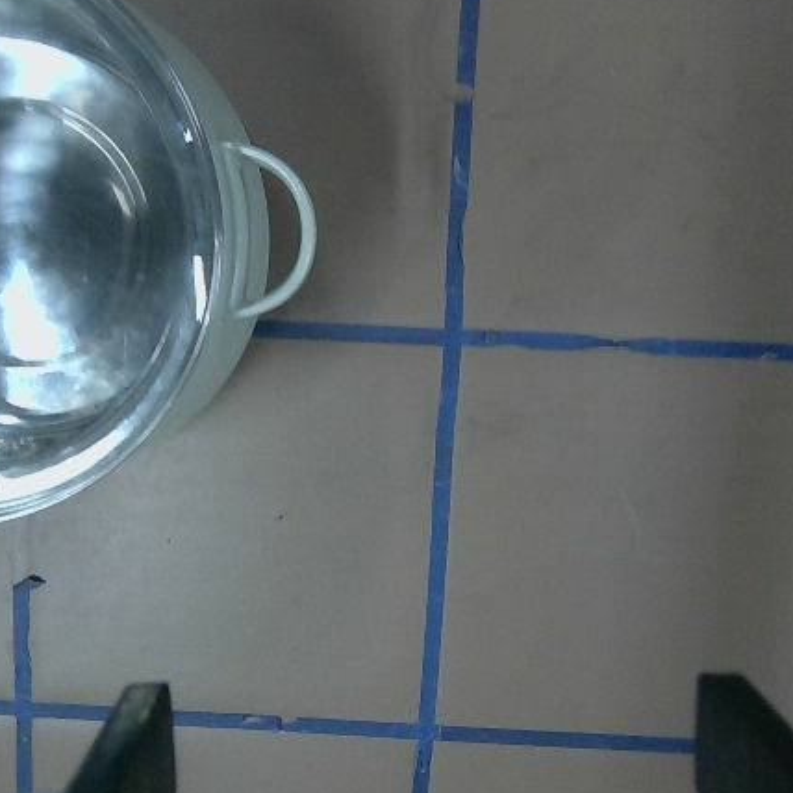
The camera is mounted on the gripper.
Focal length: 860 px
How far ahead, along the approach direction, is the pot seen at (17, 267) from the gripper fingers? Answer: 215 mm
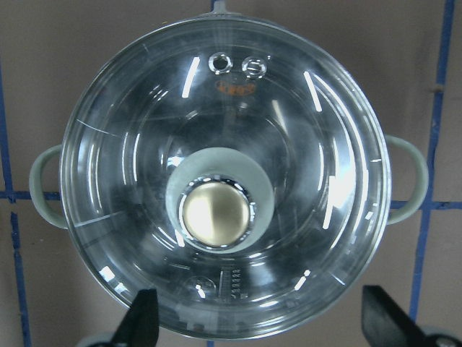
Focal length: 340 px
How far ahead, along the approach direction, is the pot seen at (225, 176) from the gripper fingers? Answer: 33 mm
